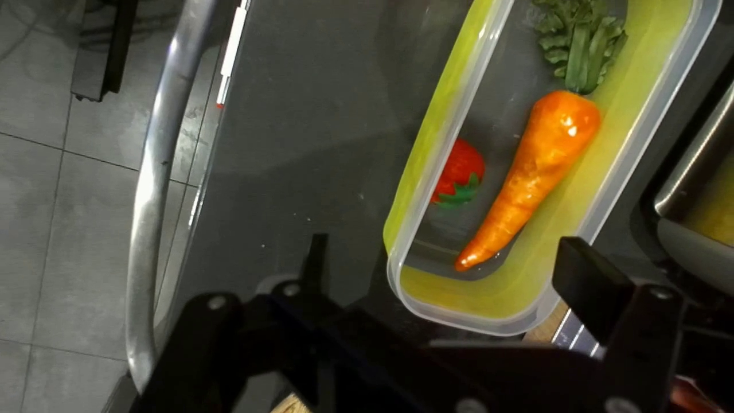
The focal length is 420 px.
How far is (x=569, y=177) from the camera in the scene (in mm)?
281

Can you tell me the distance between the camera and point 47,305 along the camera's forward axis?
119.2 centimetres

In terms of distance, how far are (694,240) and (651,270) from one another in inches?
3.76

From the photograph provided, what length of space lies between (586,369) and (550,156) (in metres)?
0.199

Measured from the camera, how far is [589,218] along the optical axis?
0.842 ft

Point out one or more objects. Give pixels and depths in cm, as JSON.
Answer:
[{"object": "counter", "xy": [332, 190], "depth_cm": 29.1}]

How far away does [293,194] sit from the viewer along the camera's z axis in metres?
0.287

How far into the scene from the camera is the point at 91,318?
1232mm

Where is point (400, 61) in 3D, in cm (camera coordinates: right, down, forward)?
(2.1, -9.3, 26.9)

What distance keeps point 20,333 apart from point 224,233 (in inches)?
52.01

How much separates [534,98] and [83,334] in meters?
1.423

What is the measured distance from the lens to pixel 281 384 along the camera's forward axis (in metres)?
0.339

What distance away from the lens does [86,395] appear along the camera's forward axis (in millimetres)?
1307

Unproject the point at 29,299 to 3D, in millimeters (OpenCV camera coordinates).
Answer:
(-943, 259, 1176)

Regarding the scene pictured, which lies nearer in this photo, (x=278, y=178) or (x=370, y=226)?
(x=278, y=178)

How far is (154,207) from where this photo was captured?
0.359 meters

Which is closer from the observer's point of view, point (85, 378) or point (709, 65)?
point (709, 65)

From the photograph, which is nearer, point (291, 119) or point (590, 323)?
point (590, 323)
